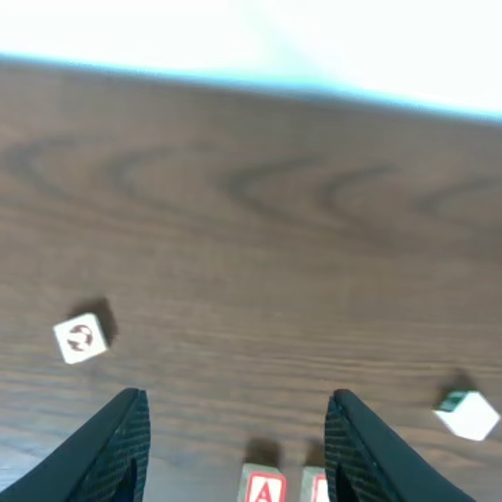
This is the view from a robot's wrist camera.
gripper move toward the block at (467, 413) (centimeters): right: 20.3, then down: 22.4, then forward: 21.8
